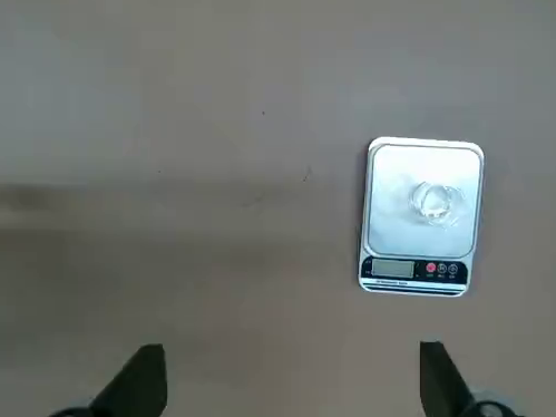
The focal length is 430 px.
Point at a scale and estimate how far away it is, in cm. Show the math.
Location: (423, 183)
Endpoints: (414, 294), (427, 139)
Span in pixels = √((427 − 414)² + (294 − 139)²) = 156 px
Physical span ≈ 20.2 cm
Depth = focal length × physical span ÷ span in pixels = 430 × 20.2 ÷ 156 = 55.7 cm
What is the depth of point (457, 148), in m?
0.532
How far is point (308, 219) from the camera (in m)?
0.576
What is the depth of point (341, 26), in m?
0.547
